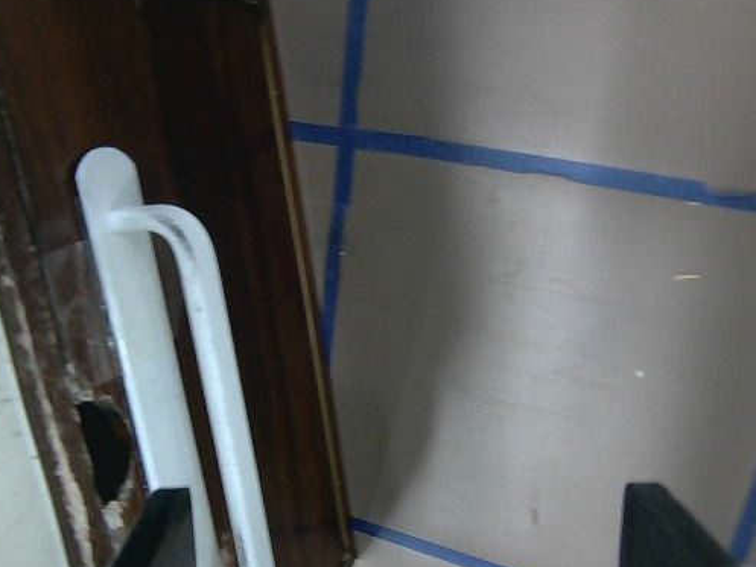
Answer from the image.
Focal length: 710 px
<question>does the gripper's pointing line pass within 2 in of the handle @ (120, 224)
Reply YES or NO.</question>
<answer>NO</answer>
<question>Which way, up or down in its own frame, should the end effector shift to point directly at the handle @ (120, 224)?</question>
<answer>up</answer>
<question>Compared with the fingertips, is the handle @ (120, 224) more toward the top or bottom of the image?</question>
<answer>top</answer>
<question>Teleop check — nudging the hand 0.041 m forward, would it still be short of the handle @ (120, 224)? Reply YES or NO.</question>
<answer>YES</answer>
